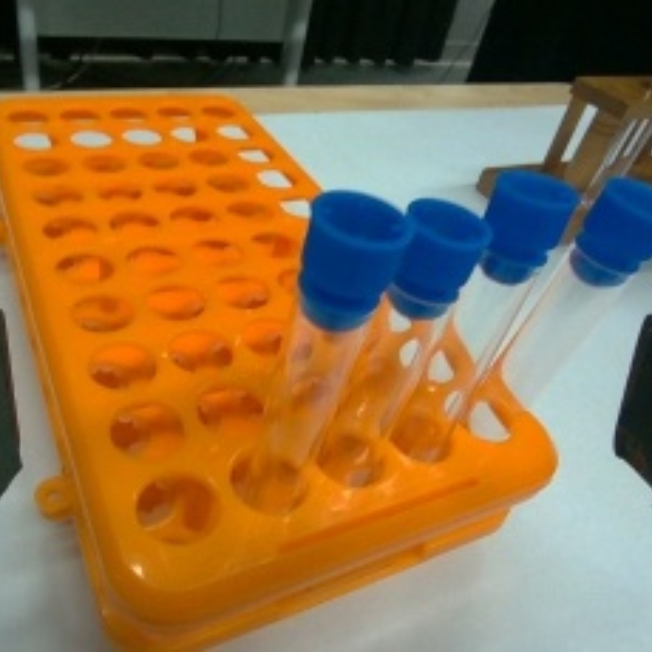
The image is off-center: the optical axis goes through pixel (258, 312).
Operator: What is the position of the test tube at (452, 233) in m, measured from the camera along the axes x right, y down, z forward?
Robot: (0.036, -0.015, 0.115)
